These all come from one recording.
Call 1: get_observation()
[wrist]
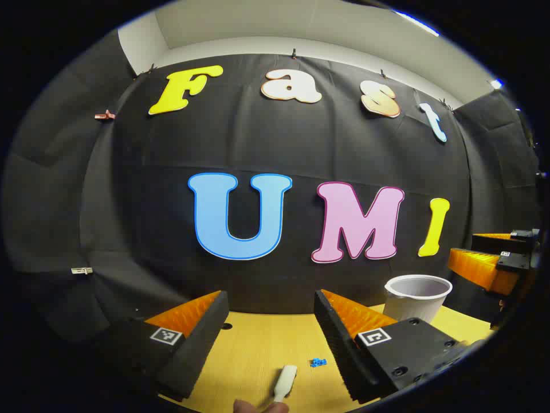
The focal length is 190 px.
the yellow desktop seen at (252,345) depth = 40.4 cm.
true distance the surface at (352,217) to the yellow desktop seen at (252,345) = 54.4 cm.
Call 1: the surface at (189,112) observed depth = 46.3 cm.
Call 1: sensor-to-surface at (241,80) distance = 47.2 cm.
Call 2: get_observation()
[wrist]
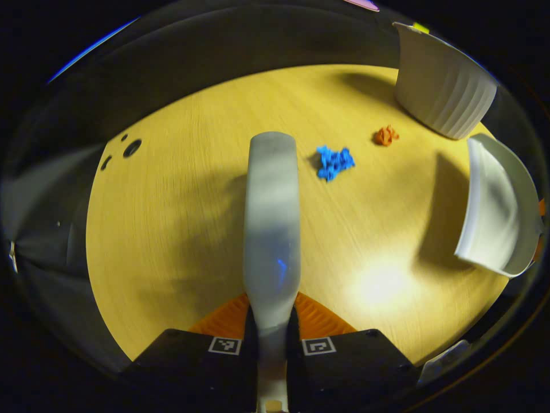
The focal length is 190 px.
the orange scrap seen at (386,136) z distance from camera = 22.6 cm.
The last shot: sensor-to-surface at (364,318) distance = 15.0 cm.
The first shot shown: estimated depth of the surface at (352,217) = 51.7 cm.
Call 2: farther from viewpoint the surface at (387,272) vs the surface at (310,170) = The surface at (310,170).
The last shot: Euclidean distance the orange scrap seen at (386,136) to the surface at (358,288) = 24.5 cm.
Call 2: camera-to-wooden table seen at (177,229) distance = 19.6 cm.
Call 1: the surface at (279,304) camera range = 55.8 cm.
